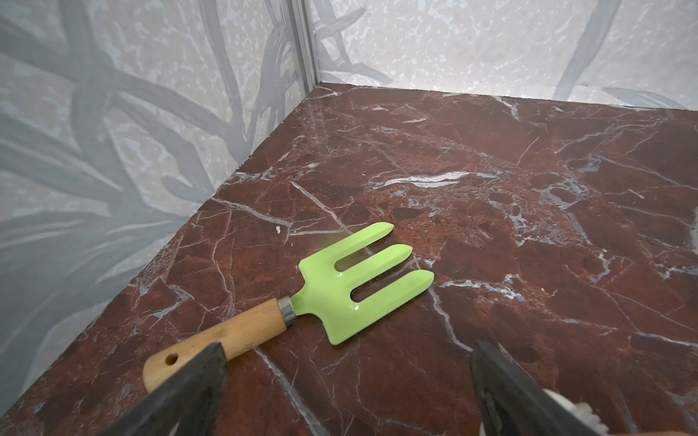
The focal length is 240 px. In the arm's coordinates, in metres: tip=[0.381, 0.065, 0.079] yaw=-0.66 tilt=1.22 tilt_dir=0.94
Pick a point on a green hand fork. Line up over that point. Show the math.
Green hand fork: pixel (323, 298)
Going straight down, the gripper lands at: (357, 391)
Gap right in the image: about -0.022 m
Gap up in the image: about 0.053 m
Image right, in the arm's axes = (cos(yaw), sin(yaw)) = (cos(-0.66), sin(-0.66)) = (0.790, -0.613)
Image up, in the arm's axes = (-sin(yaw), cos(yaw)) = (0.613, 0.790)
Move = gap right * image right + gap up * image up = -0.022 * (0.790, -0.613) + 0.053 * (0.613, 0.790) = (0.015, 0.055) m
Goal = tip + move = (0.381, 0.065) + (0.015, 0.055) = (0.396, 0.120) m
Length of the move = sqrt(0.015^2 + 0.055^2) = 0.057 m
Already lined up (within 0.02 m)? 0.057 >= 0.02, so no
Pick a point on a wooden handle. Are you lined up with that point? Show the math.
Wooden handle: pixel (258, 324)
Going straight down, the gripper lands at: (357, 391)
Gap right in the image: about -0.062 m
Gap up in the image: about 0.032 m
Image right, in the arm's axes = (cos(yaw), sin(yaw)) = (cos(-0.66), sin(-0.66)) = (0.790, -0.613)
Image up, in the arm's axes = (-sin(yaw), cos(yaw)) = (0.613, 0.790)
Move = gap right * image right + gap up * image up = -0.062 * (0.790, -0.613) + 0.032 * (0.613, 0.790) = (-0.029, 0.063) m
Goal = tip + move = (0.381, 0.065) + (-0.029, 0.063) = (0.352, 0.128) m
Length of the move = sqrt((-0.029)^2 + 0.063^2) = 0.069 m
Lined up (within 0.02 m)? 0.069 >= 0.02, so no
